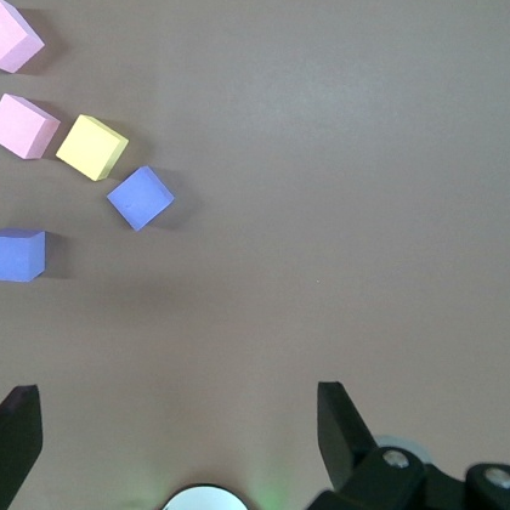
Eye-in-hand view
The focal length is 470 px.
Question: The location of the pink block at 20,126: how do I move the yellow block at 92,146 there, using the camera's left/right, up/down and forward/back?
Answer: Left: 9.3 cm, up: 2.5 cm, back: 0.0 cm.

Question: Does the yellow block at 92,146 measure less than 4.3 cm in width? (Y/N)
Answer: N.

